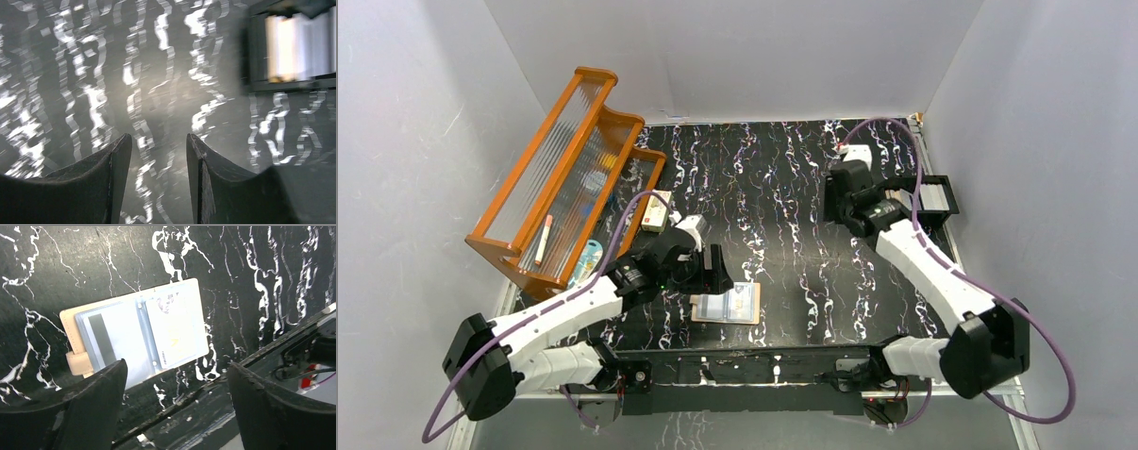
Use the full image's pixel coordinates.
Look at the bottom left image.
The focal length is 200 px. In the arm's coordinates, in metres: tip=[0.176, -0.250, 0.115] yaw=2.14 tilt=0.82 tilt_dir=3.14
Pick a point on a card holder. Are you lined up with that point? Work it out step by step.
Card holder: pixel (73, 342)
Going straight down, the gripper lands at: (136, 341)
Gap right in the image ≈ -0.062 m
Gap up in the image ≈ 0.004 m
Image right, in the arm's axes = (cos(yaw), sin(yaw)) = (cos(2.14), sin(2.14)) = (-0.539, 0.842)
Image up, in the arm's axes = (-sin(yaw), cos(yaw)) = (-0.842, -0.539)
Move = gap right × image right + gap up × image up = -0.062 × (-0.539, 0.842) + 0.004 × (-0.842, -0.539) = (0.030, -0.054) m
Goal = tip + move = (0.176, -0.250) + (0.030, -0.054) = (0.206, -0.304) m
Distance to move = √(0.030² + (-0.054)²) = 0.062 m
Lined up (within 0.02 m)? 0.062 ≥ 0.02, so no
